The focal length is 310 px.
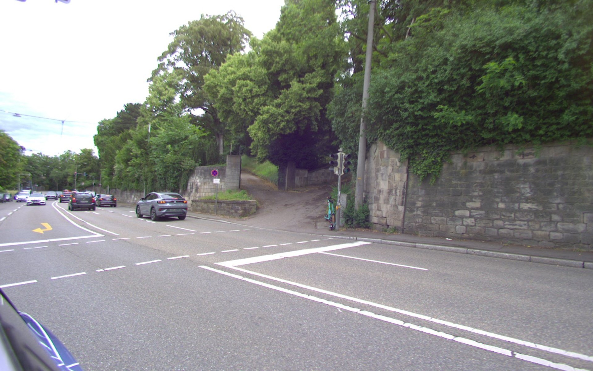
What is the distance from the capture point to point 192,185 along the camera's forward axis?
24.2 m

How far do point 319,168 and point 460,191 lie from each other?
56.8 feet

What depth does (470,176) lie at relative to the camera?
10.1 m

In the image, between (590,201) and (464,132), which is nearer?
(590,201)

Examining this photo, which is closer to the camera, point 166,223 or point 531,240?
point 531,240

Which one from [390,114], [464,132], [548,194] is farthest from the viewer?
[390,114]

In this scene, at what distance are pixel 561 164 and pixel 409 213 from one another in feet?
14.7

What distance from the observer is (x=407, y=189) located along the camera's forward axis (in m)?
11.4

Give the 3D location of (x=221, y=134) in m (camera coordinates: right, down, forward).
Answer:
(-10.81, -7.50, 47.55)

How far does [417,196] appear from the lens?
11.2 m

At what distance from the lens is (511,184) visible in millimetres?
9323

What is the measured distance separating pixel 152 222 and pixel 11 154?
138 ft

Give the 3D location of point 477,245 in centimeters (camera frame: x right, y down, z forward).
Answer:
(520, 167, 866)

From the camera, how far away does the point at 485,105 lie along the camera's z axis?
9743 millimetres

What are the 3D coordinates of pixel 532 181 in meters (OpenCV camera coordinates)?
(6.99, -0.07, 8.98)

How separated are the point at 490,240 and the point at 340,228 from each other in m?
5.43

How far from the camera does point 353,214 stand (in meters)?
13.1

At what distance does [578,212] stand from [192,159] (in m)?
22.8

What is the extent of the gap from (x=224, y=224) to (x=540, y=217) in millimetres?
13076

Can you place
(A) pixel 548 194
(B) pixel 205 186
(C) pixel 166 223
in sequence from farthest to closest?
1. (B) pixel 205 186
2. (C) pixel 166 223
3. (A) pixel 548 194

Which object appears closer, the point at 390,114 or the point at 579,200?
the point at 579,200

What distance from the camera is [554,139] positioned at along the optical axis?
28.5ft

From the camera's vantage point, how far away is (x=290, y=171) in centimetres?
2502
